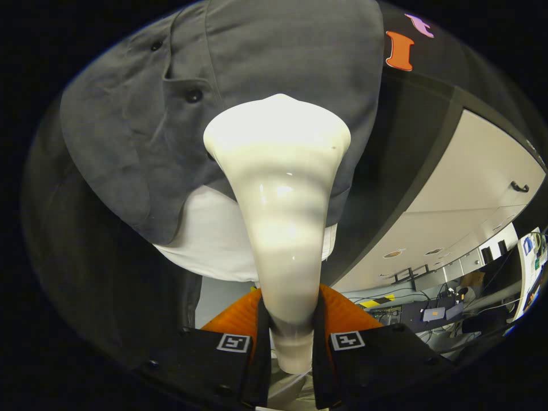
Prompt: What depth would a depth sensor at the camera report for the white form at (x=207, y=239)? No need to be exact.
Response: 29 centimeters.

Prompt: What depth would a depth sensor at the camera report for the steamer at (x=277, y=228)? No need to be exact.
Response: 11 centimeters.

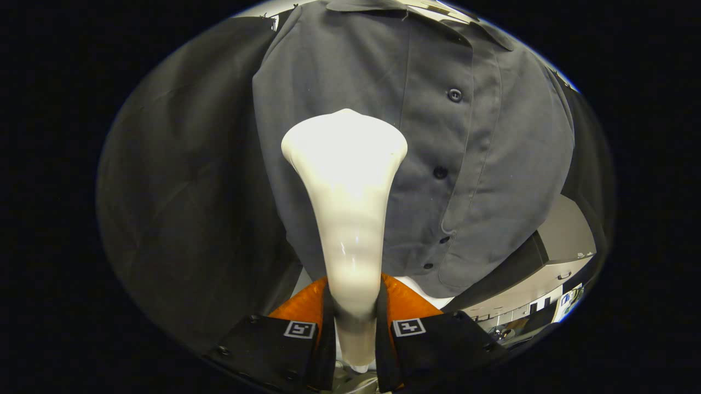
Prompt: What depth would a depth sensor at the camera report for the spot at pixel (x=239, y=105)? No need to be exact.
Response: 48 centimeters.

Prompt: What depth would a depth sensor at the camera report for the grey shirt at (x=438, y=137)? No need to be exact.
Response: 16 centimeters.

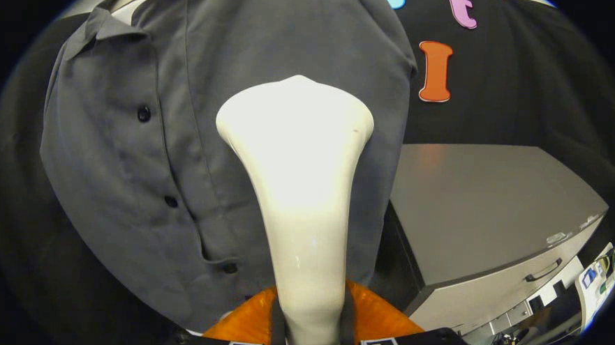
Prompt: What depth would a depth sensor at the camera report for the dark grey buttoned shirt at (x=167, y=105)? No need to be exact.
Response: 17 centimeters.

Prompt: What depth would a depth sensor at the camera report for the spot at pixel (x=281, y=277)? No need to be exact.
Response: 10 centimeters.

